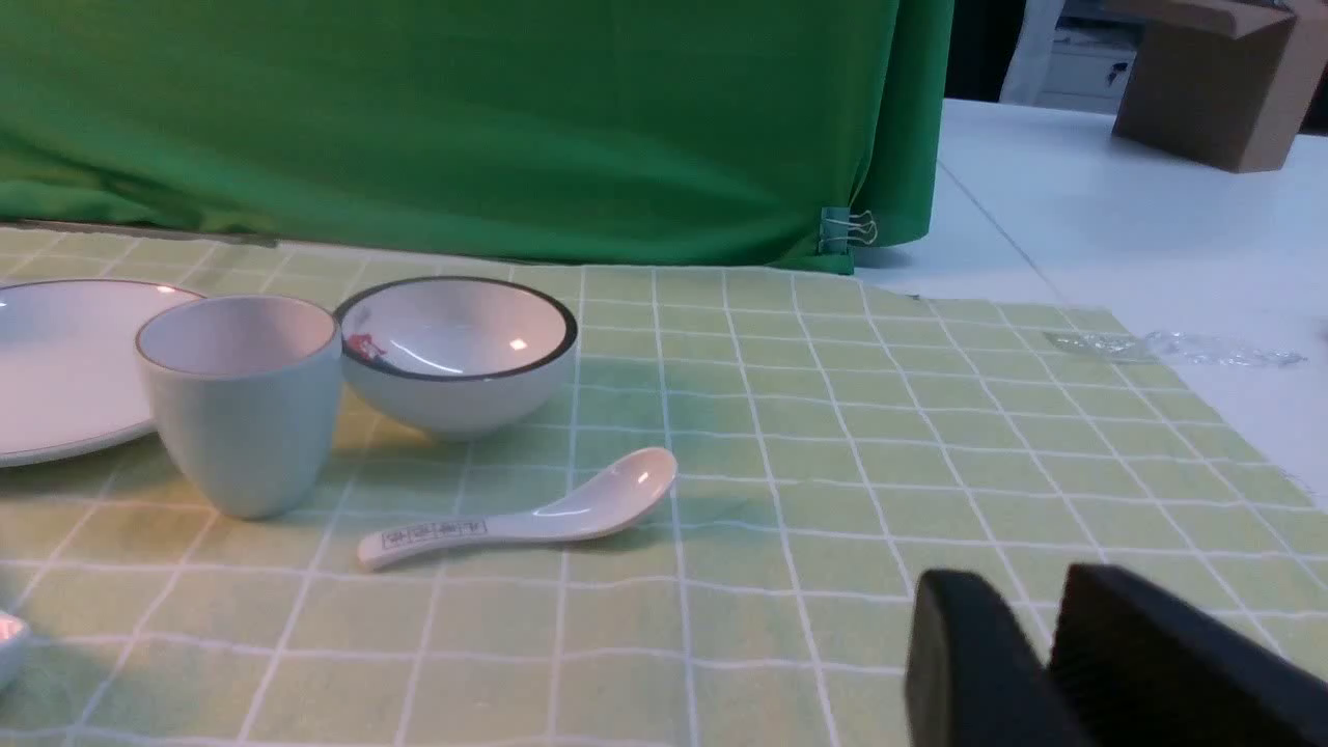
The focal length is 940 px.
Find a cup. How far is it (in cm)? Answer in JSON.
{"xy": [238, 398], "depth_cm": 32.4}
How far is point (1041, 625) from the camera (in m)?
0.341
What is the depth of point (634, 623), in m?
0.327
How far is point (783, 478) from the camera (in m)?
0.411
